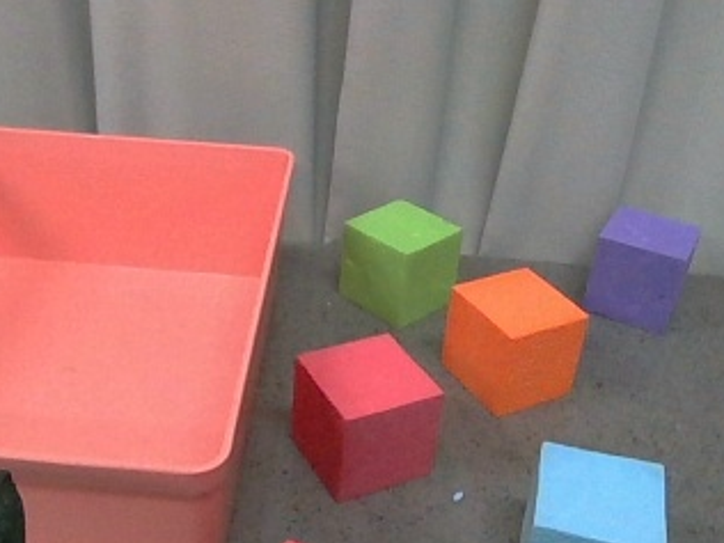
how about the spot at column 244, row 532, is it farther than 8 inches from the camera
Yep
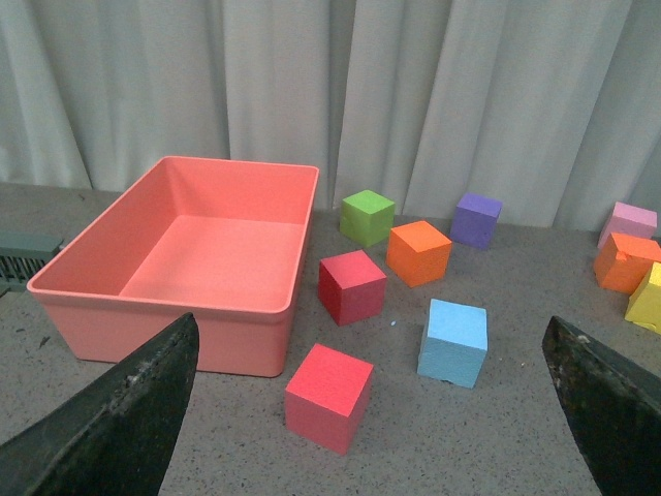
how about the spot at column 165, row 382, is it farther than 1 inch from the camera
Yep
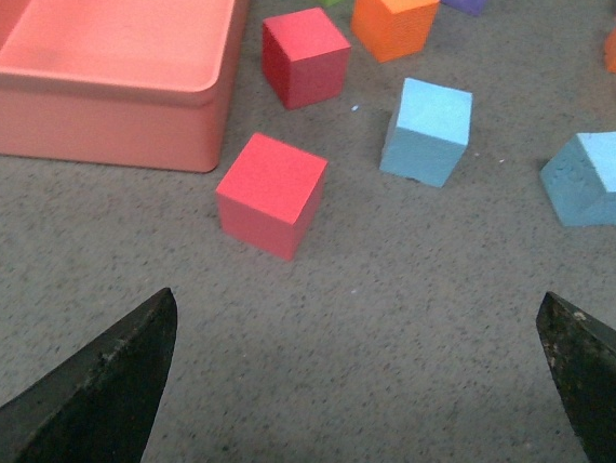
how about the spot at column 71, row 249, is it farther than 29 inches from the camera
Nope
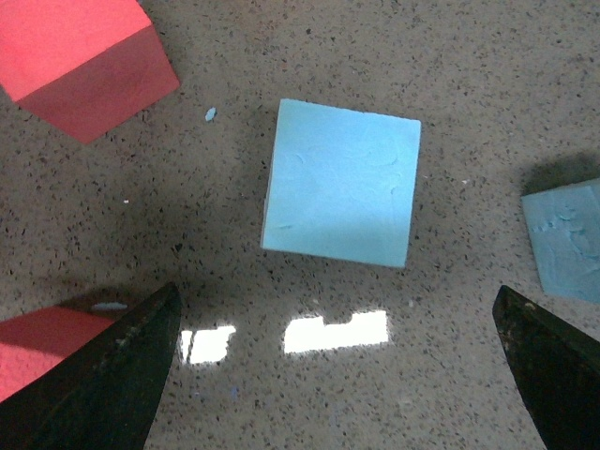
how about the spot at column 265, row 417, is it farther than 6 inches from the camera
Yep
